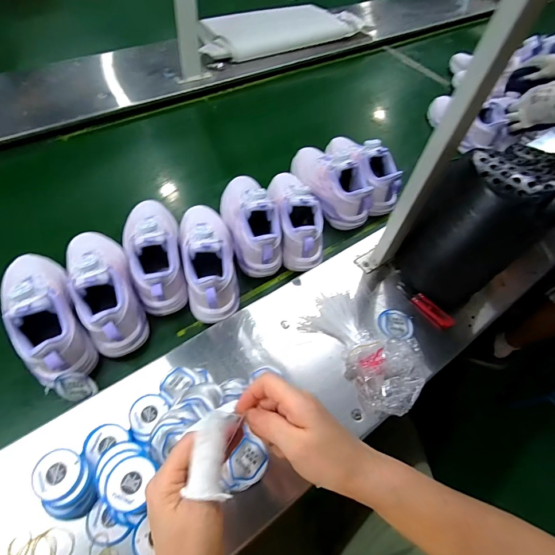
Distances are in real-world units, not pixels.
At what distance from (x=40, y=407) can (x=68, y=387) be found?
0.046 m

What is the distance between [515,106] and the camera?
78.4 cm

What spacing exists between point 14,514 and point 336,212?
0.597 m

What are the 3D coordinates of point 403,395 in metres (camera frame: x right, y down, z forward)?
(0.161, 0.151, 0.441)

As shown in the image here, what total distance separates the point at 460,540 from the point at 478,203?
38.4cm

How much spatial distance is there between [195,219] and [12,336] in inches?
11.54

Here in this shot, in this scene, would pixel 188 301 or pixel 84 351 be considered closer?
pixel 84 351

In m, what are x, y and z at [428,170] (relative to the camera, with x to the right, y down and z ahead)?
(0.184, -0.130, 0.419)

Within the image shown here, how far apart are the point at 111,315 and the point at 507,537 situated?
0.448 meters

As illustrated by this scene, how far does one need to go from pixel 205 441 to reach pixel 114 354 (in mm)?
256

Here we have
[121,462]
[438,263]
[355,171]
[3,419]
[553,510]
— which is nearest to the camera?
[121,462]

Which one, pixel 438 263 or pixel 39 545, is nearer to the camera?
pixel 39 545

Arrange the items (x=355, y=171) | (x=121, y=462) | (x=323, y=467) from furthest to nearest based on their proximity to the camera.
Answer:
(x=355, y=171)
(x=121, y=462)
(x=323, y=467)

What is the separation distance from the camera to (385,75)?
3.572ft

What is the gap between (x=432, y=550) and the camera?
278 millimetres

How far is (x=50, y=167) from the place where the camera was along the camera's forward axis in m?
0.702

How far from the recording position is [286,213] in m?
0.558

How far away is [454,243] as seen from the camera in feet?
1.664

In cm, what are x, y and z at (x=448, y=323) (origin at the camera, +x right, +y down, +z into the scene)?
(26.6, 7.2, 53.5)

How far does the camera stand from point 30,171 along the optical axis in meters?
0.686

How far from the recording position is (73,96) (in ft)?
2.538

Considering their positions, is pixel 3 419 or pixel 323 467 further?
pixel 3 419

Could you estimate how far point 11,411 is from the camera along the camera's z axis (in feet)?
1.432
